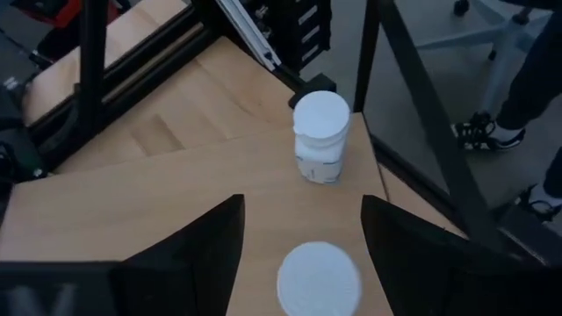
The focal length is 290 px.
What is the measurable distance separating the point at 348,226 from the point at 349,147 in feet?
0.250

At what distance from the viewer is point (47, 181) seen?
32.0 centimetres

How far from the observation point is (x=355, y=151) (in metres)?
0.272

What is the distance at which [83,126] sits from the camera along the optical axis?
0.371 metres

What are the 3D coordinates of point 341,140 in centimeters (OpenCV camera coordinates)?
(4.2, -1.4, 20.3)

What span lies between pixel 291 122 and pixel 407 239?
0.280 metres

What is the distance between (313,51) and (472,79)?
977 millimetres

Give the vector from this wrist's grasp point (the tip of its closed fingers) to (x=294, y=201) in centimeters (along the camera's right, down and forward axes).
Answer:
(0.1, 1.9, 15.4)

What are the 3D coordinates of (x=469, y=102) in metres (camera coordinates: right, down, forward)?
(0.762, -0.239, 1.152)

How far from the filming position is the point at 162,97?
399 millimetres

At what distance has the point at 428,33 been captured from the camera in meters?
1.381

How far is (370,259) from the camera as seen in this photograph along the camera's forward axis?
0.234 meters

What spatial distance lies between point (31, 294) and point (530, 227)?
0.288 m

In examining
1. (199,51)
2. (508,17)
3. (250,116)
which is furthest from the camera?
(508,17)

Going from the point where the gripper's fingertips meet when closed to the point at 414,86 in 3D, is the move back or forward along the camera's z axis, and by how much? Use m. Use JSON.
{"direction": "forward", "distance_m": 0.024}

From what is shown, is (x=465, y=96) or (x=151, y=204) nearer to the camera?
(x=151, y=204)

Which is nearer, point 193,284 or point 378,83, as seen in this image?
point 193,284

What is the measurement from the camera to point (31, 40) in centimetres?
168.2

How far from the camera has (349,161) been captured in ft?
0.883

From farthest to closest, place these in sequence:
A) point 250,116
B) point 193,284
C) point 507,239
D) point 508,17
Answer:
point 508,17
point 250,116
point 507,239
point 193,284

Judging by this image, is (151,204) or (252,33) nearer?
(151,204)

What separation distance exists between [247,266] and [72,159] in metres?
0.302

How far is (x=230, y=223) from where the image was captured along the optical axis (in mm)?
81

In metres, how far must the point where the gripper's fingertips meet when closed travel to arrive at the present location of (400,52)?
0.096

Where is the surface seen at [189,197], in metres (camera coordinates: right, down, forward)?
(-0.093, 0.036, 0.283)

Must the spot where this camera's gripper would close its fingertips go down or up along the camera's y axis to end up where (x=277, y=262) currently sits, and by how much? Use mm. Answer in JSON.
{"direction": "down", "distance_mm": 69}

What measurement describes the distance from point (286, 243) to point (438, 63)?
1319 millimetres
